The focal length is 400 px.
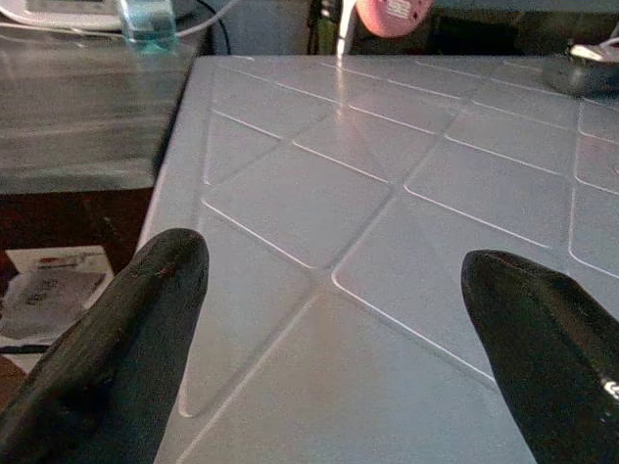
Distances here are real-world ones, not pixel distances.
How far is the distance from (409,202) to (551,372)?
0.207 metres

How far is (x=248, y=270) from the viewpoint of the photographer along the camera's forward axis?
0.689 ft

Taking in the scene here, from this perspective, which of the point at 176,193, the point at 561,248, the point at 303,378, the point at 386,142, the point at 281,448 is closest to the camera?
the point at 281,448

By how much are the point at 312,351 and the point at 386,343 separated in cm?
3.3

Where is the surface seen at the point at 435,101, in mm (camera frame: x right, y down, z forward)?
(138, -144, 432)

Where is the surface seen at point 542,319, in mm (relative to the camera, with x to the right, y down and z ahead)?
(42, 16, 71)

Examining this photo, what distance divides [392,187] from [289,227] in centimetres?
8.8

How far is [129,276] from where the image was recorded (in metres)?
0.075

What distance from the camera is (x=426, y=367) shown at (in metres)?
0.166

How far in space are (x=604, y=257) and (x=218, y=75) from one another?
0.431m

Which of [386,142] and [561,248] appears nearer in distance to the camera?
[561,248]

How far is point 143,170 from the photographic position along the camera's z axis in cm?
29.9

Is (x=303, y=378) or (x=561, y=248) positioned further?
(x=561, y=248)

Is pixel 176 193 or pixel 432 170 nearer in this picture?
pixel 176 193

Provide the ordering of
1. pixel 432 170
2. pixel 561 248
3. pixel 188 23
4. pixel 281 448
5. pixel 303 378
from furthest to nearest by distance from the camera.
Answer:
pixel 188 23 > pixel 432 170 > pixel 561 248 > pixel 303 378 > pixel 281 448

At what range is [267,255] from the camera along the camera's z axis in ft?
0.720

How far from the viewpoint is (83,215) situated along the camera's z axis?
319 millimetres

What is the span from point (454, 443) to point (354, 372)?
0.145ft

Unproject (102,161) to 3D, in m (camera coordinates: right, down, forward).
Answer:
(-0.161, -0.055, 0.307)

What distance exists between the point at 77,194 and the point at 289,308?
0.211 m

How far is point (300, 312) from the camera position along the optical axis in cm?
18.8

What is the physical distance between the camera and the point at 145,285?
0.072 m

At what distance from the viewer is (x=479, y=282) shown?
9.4 centimetres
